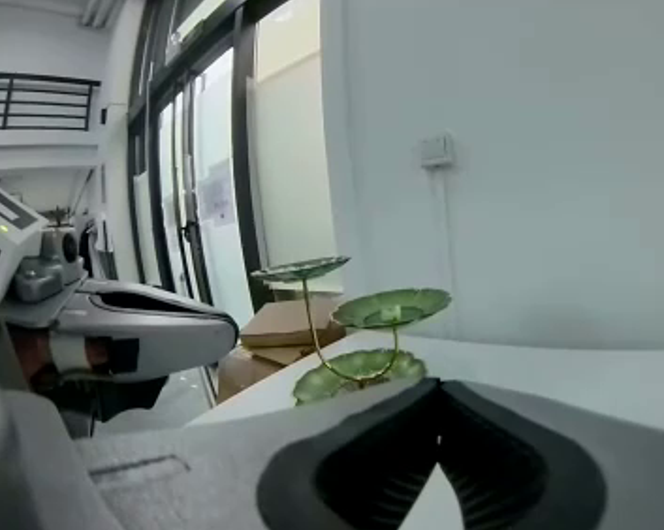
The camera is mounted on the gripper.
What's the additional depth of the spot at (237, 294) compared with the spot at (371, 187) in millimeters? Tell me briefly. Roughly 1193 mm.
Figure out the depth difference between the spot at (204, 209) and the closer spot at (589, 85)
(in millimeters) Tell me briefly. Approximately 1770 mm.
Can you tell how far the spot at (608, 339) is from the camera in millimeters? Tell me briefly. Roughly 463 mm.
